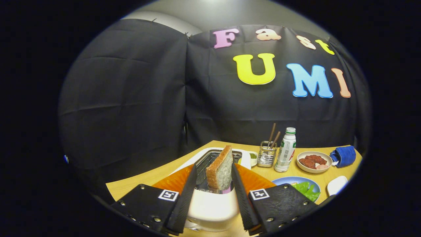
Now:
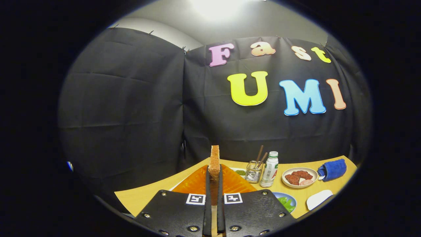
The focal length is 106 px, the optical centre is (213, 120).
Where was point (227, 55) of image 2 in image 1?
[232, 38]
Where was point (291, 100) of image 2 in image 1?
[299, 82]
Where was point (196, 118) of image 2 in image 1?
[200, 98]
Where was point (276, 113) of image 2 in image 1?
[284, 93]
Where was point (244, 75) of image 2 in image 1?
[251, 56]
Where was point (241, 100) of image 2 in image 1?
[248, 79]
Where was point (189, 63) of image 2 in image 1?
[192, 46]
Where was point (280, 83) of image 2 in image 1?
[287, 66]
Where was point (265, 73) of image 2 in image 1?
[272, 55]
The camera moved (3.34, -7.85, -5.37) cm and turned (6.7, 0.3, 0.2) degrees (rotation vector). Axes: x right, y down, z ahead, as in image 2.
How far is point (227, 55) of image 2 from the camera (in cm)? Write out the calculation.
In image 1: (232, 38)
Lens distortion: too large to triangulate
Estimated depth ≈ 78.9 cm
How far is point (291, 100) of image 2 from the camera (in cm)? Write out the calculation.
In image 1: (299, 82)
Lens distortion: too large to triangulate
Estimated depth ≈ 57.2 cm
